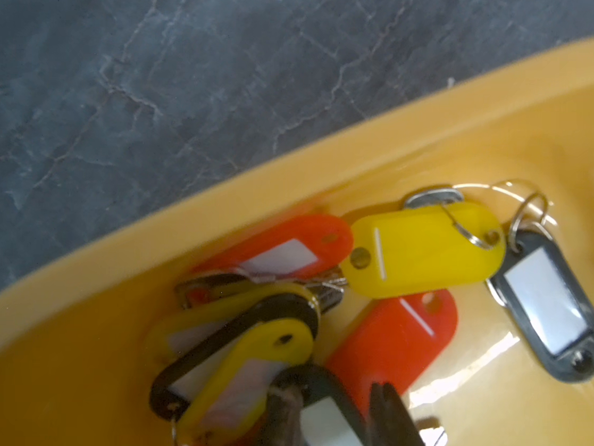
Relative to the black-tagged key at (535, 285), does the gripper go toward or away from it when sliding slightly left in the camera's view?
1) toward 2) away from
2
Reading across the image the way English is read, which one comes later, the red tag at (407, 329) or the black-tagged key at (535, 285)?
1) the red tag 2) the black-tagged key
2
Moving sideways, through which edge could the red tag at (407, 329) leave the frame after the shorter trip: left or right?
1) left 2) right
2
